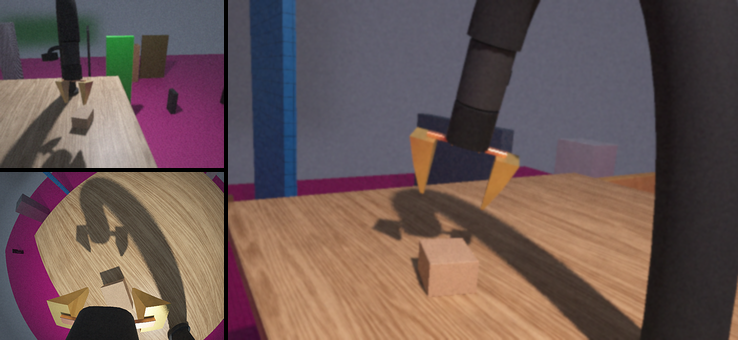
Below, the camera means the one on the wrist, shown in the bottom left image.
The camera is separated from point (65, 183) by 1.678 m.
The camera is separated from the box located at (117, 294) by 0.214 m.
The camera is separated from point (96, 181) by 0.311 m.
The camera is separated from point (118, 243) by 0.268 m.
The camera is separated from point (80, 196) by 0.321 m.
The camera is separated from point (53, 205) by 1.656 m.
